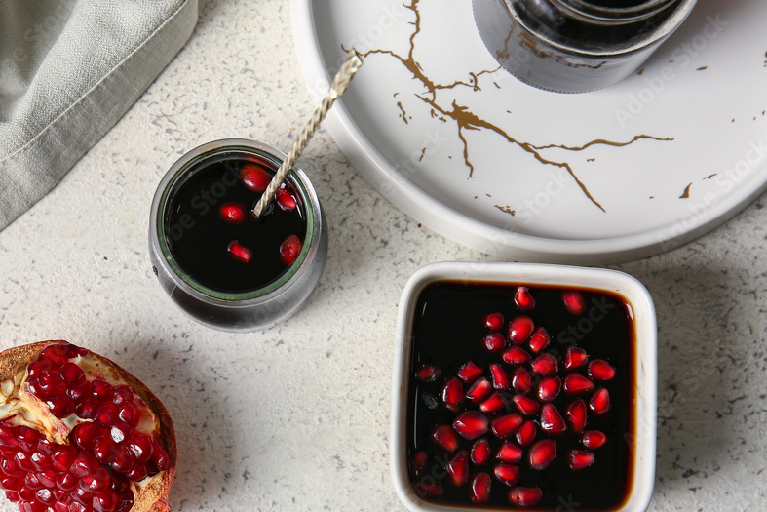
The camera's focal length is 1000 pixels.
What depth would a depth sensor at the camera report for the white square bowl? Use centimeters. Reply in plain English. 40.9 centimeters from the camera.
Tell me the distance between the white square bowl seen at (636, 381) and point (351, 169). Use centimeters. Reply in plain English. Roughly 15.0 centimeters.
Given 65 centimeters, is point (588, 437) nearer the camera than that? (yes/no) Yes
